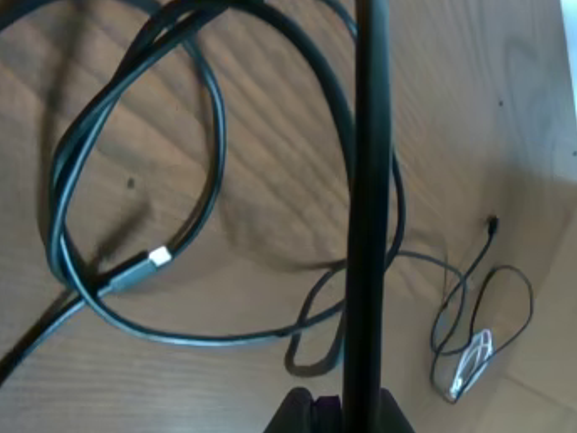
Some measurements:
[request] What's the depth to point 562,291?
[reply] About 100.3 centimetres
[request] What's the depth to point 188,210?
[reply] About 25.9 centimetres
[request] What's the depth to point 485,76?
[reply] About 47.3 centimetres
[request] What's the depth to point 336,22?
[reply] About 29.3 centimetres
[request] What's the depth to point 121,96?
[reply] About 21.3 centimetres
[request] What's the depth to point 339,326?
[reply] About 40.5 centimetres
